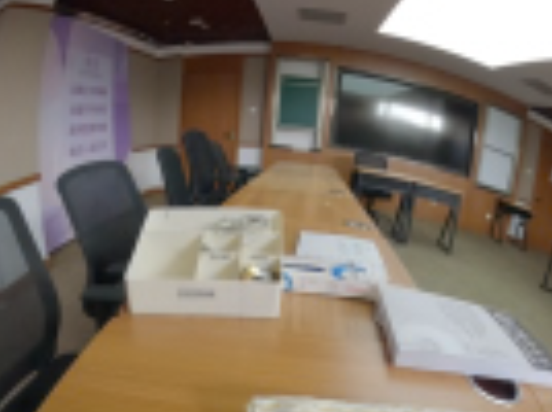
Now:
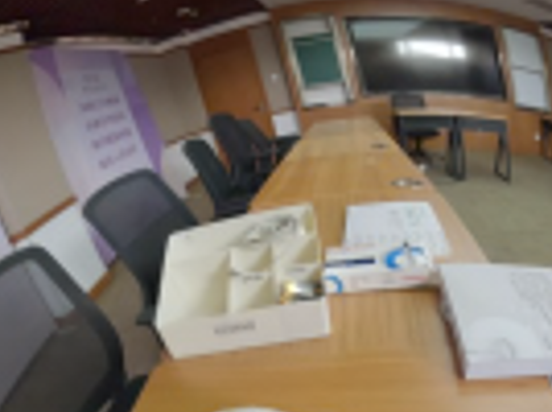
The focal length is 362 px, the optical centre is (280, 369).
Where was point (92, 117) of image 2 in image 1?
[78, 102]
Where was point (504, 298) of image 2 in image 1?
[432, 314]
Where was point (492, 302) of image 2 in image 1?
[421, 315]
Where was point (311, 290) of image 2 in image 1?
[269, 276]
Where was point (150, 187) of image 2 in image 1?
[119, 180]
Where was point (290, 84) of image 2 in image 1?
[265, 120]
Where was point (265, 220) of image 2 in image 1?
[237, 215]
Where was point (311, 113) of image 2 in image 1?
[276, 152]
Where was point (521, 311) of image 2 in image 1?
[446, 325]
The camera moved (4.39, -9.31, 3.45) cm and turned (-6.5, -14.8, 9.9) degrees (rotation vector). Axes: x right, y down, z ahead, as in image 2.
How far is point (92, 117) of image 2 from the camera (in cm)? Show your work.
Match in image 1: (78, 102)
Lens distortion: too large to triangulate
Estimated depth ≈ 247.4 cm
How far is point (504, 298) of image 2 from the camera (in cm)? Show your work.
Match in image 1: (432, 314)
Lens distortion: too large to triangulate
Estimated depth ≈ 38.0 cm
